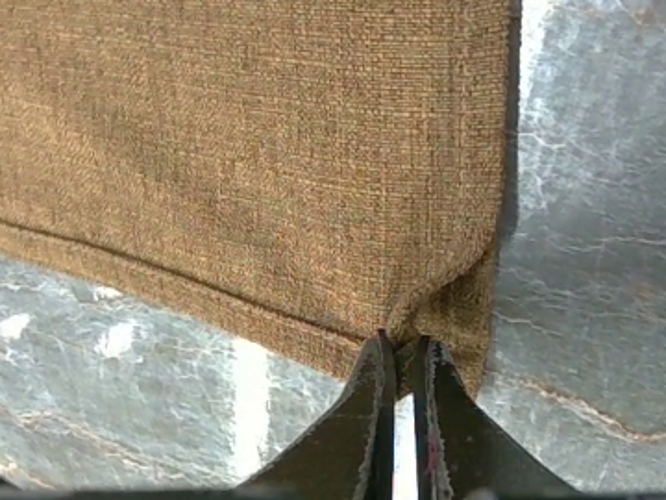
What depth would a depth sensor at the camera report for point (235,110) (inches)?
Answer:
About 6.7 inches
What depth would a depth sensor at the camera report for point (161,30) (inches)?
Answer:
About 6.8 inches
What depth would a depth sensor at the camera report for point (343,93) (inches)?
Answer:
About 5.9 inches
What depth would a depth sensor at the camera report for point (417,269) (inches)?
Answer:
About 6.2 inches
